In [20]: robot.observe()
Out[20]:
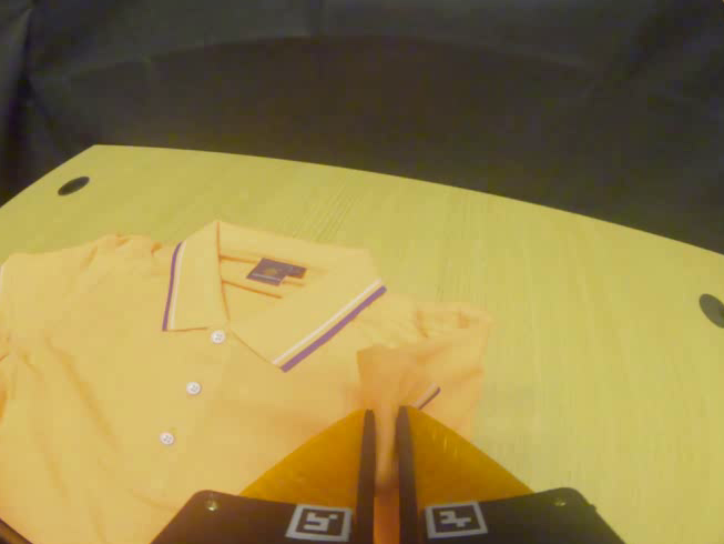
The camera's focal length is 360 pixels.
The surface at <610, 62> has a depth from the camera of 0.246 m.
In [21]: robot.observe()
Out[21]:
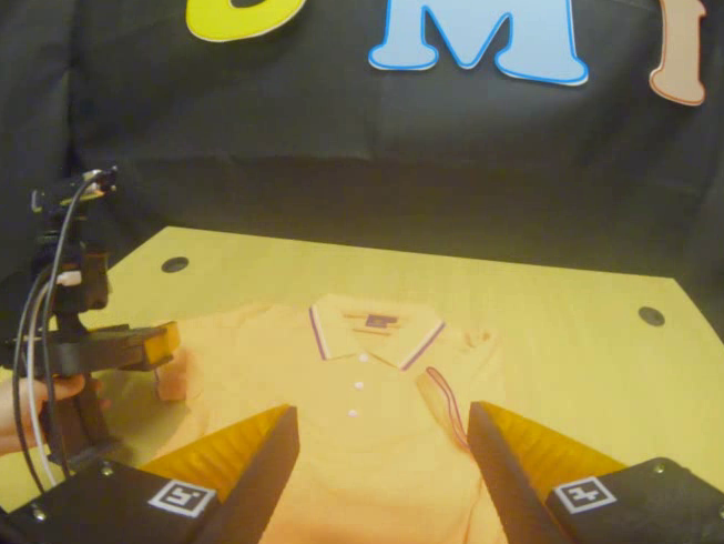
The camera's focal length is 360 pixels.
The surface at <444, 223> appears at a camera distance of 0.607 m.
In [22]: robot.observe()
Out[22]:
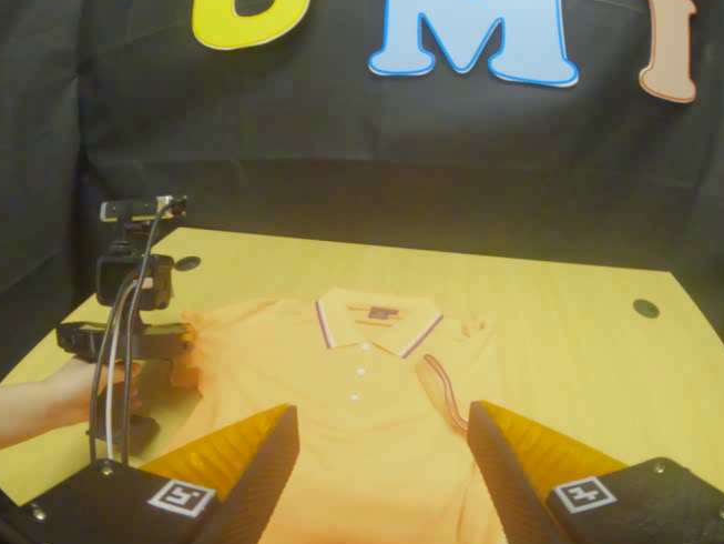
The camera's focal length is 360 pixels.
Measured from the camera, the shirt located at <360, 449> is 0.324 m away.
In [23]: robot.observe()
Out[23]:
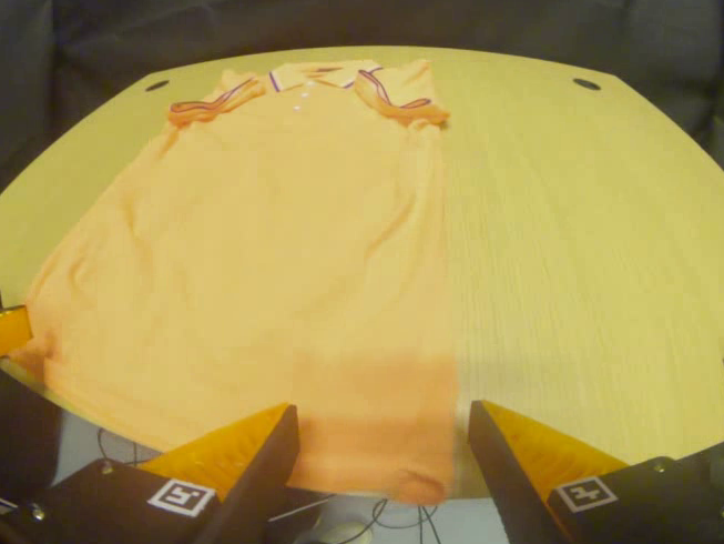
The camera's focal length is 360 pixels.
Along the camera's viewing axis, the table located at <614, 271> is 0.217 m out.
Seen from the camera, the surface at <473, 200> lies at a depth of 0.271 m.
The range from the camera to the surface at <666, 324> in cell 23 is 0.183 m.
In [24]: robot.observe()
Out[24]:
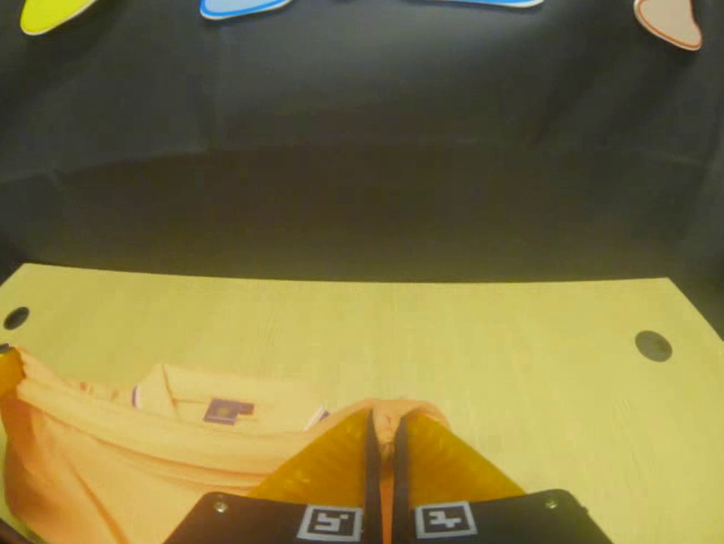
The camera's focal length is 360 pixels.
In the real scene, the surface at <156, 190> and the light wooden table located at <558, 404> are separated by 0.511 m, point to point.
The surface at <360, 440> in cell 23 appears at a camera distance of 0.164 m.
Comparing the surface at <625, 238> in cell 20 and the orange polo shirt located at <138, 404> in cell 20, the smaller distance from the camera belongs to the orange polo shirt located at <138, 404> in cell 20.
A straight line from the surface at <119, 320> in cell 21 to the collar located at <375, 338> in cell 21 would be 0.400 m long.
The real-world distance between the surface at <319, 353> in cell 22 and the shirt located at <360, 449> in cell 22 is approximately 0.154 m.
